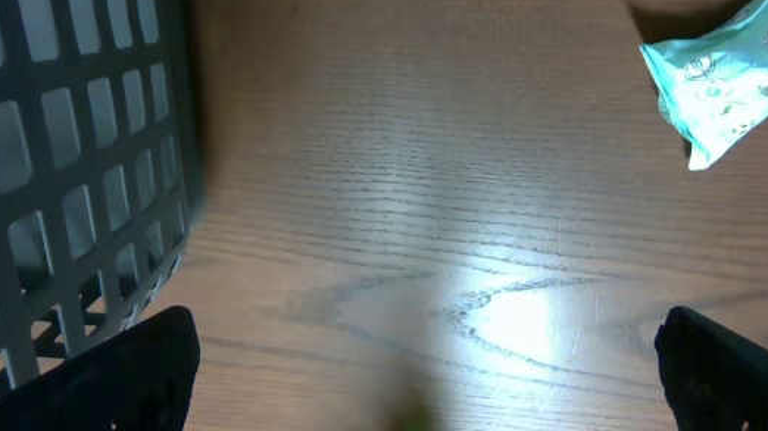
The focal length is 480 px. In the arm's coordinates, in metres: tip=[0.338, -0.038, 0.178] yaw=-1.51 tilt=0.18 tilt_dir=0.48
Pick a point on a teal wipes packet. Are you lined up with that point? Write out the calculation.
Teal wipes packet: pixel (729, 75)
Going straight down, the gripper lands at: (445, 131)
Gap right in the picture: about 0.129 m
Gap up in the picture: about 0.039 m
Picture right, in the arm's axes = (cos(yaw), sin(yaw)) = (cos(-1.51), sin(-1.51)) = (0.061, -0.998)
Picture up, in the arm's axes = (-sin(yaw), cos(yaw)) = (0.998, 0.061)
Move = gap right * picture right + gap up * picture up = 0.129 * (0.061, -0.998) + 0.039 * (0.998, 0.061) = (0.047, -0.126) m
New position = tip + move = (0.338, -0.038) + (0.047, -0.126) = (0.385, -0.164) m
Length of the move = sqrt(0.047^2 + (-0.126)^2) = 0.134 m
Lined up (within 0.02 m)? 0.134 >= 0.02, so no
